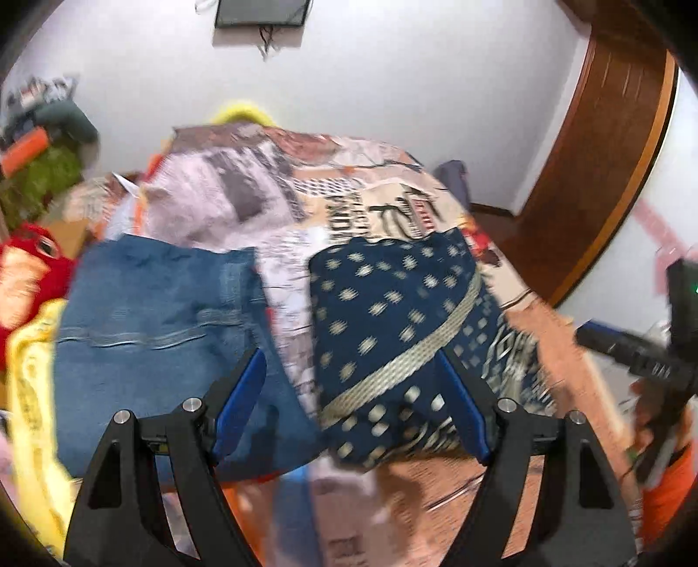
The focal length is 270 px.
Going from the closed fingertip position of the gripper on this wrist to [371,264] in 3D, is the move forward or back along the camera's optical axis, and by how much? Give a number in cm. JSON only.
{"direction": "forward", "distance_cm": 10.4}

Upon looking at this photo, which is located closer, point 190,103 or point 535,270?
point 190,103

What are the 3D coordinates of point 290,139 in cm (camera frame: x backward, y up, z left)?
(-57.1, 34.1, 14.1)

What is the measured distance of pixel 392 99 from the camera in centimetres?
115.3

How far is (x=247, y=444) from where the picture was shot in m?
0.151

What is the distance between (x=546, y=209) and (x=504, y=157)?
0.515 m

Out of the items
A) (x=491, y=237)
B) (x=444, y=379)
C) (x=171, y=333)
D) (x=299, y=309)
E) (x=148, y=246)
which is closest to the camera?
(x=444, y=379)

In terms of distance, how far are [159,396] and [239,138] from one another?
522 mm

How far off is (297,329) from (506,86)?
1851 millimetres

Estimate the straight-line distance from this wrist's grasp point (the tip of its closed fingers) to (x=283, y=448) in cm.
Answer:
10.8

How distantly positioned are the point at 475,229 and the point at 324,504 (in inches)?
24.61

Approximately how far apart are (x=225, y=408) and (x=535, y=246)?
7.397 feet

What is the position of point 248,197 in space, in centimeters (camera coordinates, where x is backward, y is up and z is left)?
(-43.6, 14.9, 17.9)

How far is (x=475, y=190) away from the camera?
1.741 m

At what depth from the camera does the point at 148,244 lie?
229 millimetres

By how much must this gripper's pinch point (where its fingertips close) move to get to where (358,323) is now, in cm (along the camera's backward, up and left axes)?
(-7.0, 0.3, -0.7)

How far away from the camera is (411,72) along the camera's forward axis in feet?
3.419

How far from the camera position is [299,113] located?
111.3 cm

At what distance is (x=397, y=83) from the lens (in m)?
1.086

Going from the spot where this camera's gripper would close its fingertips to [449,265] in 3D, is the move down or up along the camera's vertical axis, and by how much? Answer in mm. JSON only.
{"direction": "up", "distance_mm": 50}

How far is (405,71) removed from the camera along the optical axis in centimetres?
103.5

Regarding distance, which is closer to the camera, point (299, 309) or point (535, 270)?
point (299, 309)

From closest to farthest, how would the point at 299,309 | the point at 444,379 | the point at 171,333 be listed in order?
1. the point at 444,379
2. the point at 171,333
3. the point at 299,309

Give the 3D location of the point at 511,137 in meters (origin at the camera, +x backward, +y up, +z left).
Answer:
(-1.433, 1.014, -1.149)

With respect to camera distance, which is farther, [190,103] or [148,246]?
[190,103]

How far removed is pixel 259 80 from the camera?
0.929 m

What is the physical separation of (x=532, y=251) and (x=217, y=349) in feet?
7.095
